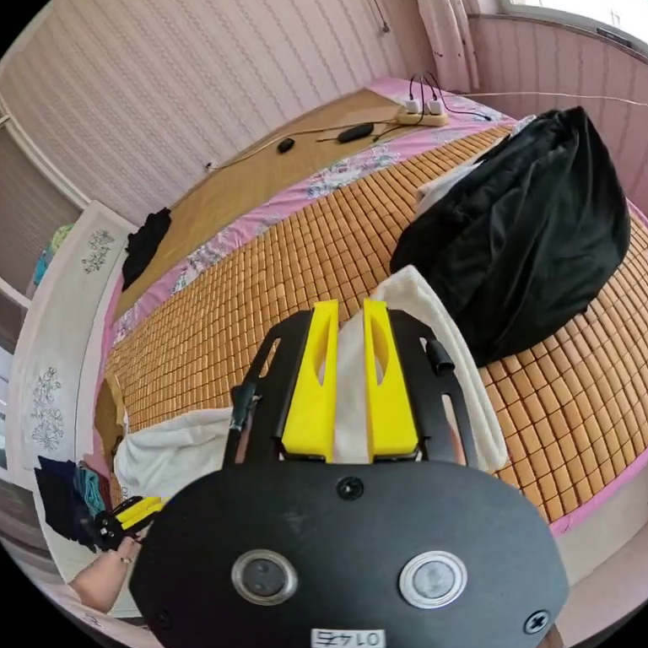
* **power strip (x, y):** <421, 113>
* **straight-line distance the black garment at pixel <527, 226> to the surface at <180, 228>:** 152 cm.
